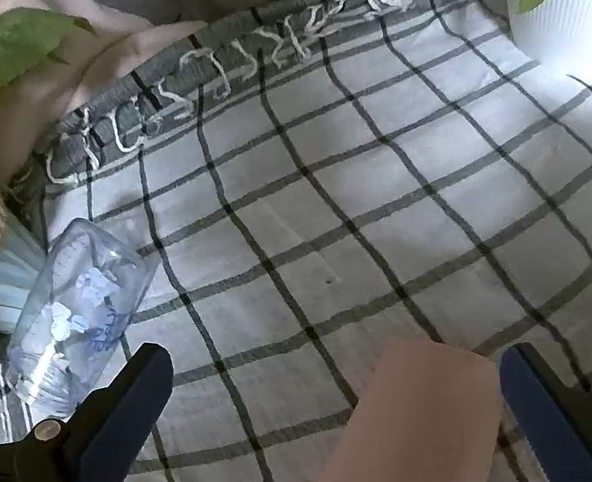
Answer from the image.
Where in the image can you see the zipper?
Not in frame
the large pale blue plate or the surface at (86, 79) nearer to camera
Not found
Find the pink cup. Give the pixel, then the depth in inches.
(399, 468), 5 inches
